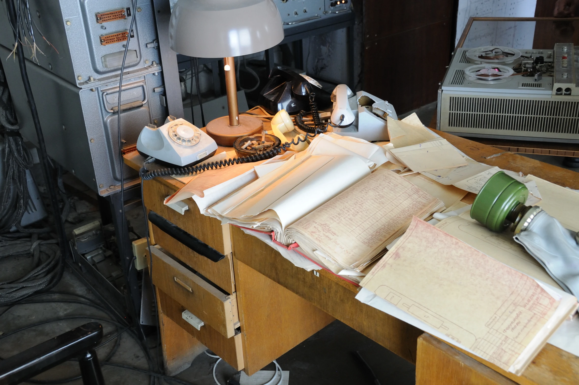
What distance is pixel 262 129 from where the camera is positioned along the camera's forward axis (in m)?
1.49

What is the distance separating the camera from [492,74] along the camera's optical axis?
5.83 feet

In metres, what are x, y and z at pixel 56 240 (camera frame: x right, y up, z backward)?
(-1.09, -0.23, -2.50)

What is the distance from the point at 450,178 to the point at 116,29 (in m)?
0.98

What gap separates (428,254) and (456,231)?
0.12 meters

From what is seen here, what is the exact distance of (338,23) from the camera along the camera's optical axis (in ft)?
9.61

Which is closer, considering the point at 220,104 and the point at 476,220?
the point at 476,220

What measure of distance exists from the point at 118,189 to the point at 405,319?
1.13m

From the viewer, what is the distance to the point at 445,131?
5.89ft

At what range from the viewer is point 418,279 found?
2.66ft

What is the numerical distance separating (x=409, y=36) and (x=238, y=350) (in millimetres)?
2657

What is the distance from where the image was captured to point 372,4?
124 inches

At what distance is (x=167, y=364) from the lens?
5.83ft

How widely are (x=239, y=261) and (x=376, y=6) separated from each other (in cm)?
237

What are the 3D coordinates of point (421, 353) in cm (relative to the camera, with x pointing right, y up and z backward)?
(20, -24, -81)

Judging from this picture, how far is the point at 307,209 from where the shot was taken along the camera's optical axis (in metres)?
1.03

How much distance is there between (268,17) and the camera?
1245 millimetres

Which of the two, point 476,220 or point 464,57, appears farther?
point 464,57

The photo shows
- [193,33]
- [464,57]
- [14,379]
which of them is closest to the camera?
[14,379]

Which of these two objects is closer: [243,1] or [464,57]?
[243,1]

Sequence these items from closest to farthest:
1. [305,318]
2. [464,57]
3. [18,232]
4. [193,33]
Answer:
[193,33]
[305,318]
[464,57]
[18,232]

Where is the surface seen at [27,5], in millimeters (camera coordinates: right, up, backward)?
(-756, 539, -1539)

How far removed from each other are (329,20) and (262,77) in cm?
62
